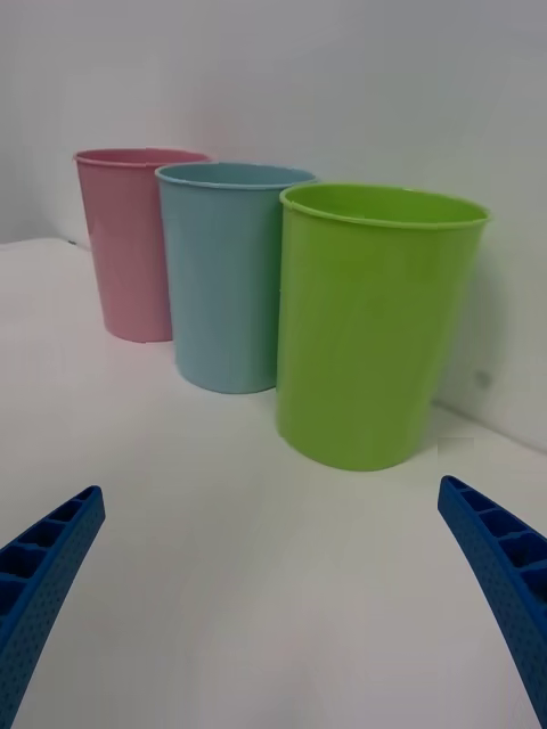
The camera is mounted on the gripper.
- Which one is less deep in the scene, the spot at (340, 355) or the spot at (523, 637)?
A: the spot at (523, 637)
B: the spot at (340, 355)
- A
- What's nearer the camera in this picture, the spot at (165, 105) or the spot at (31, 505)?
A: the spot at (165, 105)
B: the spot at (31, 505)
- B
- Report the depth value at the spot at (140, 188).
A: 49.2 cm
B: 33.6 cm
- A
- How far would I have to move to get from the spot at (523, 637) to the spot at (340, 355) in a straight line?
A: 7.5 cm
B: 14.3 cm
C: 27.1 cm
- C
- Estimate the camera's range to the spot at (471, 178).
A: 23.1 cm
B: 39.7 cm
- B
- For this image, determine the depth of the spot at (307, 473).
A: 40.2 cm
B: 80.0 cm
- A
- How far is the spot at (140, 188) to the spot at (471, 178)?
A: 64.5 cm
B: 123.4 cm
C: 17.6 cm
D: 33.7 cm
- D
